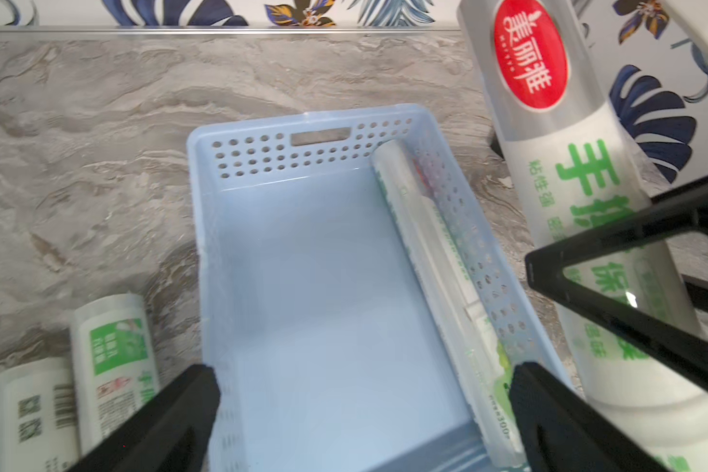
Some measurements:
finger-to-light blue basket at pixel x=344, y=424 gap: 22cm
